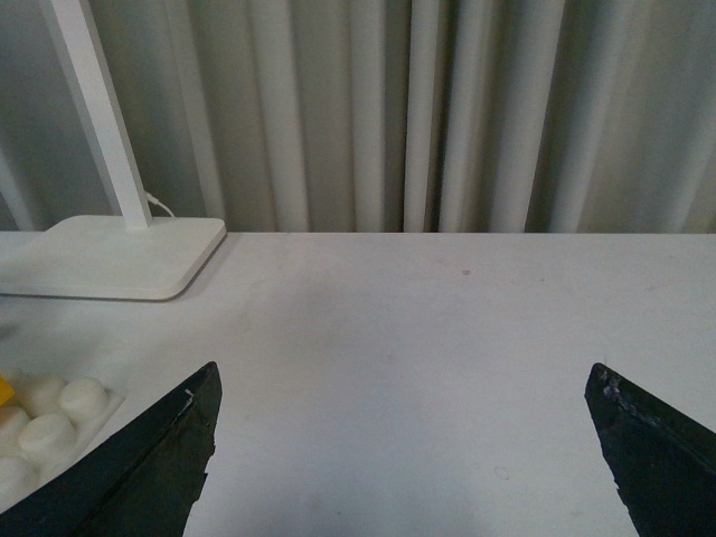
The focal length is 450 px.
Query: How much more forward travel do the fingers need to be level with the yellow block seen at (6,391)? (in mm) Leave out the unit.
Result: 118
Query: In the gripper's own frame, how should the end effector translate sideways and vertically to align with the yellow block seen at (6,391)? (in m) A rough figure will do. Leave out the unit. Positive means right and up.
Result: (-0.22, -0.12)
